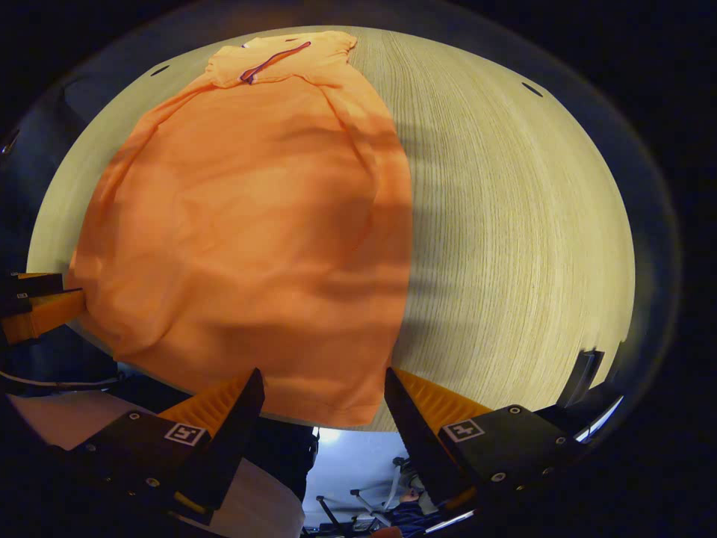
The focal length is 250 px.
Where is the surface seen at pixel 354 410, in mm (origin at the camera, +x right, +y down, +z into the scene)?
(2, 111, 141)

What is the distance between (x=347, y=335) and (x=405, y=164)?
0.14 meters

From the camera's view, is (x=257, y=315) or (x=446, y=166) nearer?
(x=257, y=315)

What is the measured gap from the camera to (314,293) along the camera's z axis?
0.14 m

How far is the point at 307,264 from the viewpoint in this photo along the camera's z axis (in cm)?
14.7

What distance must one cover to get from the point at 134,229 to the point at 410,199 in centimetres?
22.2

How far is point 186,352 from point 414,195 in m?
0.21

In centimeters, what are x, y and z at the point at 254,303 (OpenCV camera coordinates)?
(-6.4, 2.5, 13.8)

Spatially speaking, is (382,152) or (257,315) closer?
(257,315)

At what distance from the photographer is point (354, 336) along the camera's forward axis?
145 millimetres

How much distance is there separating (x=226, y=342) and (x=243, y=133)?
0.19 meters

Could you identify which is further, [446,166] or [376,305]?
[446,166]

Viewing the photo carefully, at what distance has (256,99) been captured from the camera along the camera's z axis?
16.2cm

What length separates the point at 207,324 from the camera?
0.435 ft

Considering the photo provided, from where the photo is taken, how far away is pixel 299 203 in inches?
5.93

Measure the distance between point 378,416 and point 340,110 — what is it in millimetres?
286

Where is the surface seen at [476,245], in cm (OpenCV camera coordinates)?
(9.0, -2.0, 16.6)

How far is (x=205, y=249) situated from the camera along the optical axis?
0.14 meters

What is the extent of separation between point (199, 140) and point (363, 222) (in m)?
0.17

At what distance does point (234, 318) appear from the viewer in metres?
0.14

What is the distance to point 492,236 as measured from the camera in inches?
6.62
